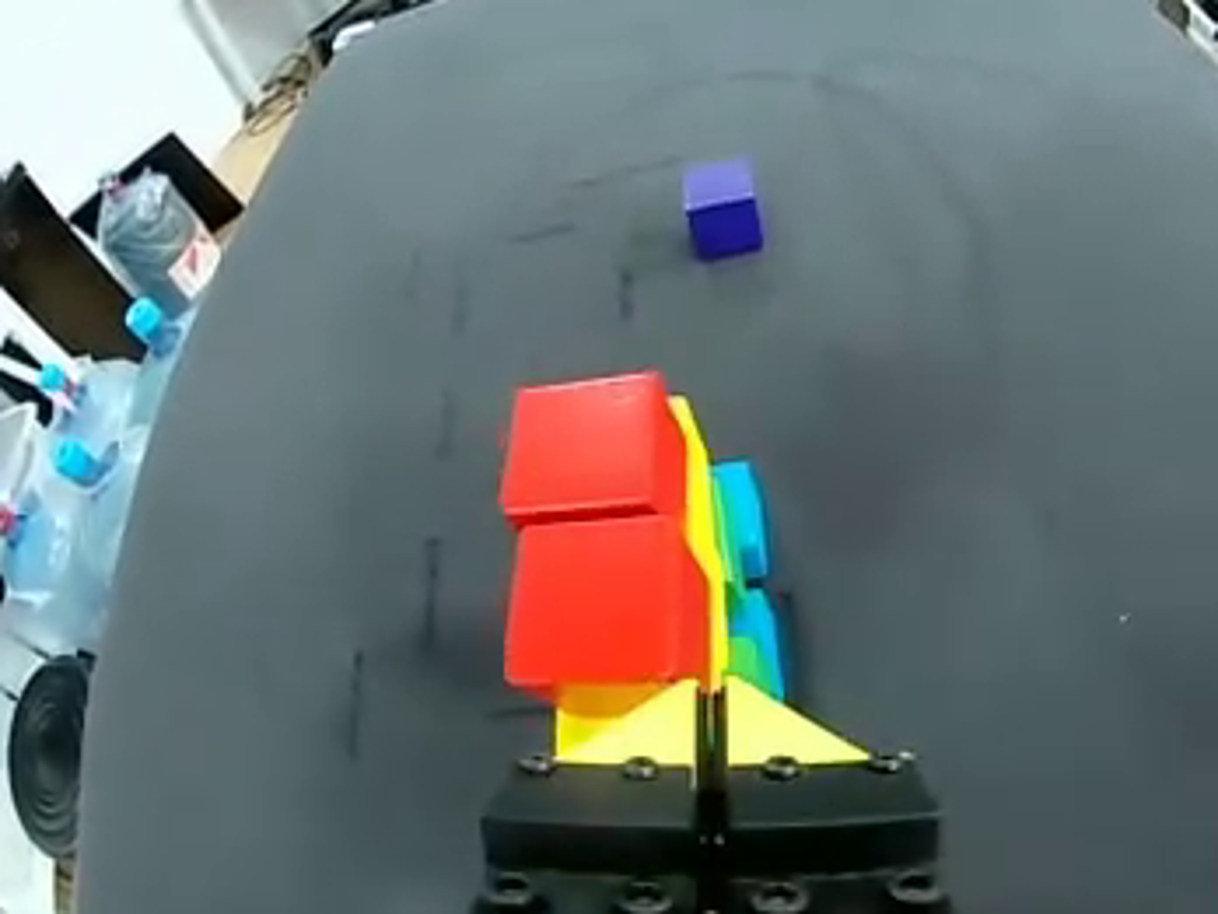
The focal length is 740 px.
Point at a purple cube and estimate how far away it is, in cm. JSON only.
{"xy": [722, 197], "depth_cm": 30.5}
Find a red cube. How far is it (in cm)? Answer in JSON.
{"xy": [607, 593], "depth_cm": 12.1}
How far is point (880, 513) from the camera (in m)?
0.247
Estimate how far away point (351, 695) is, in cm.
24.1
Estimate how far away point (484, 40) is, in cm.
52.2
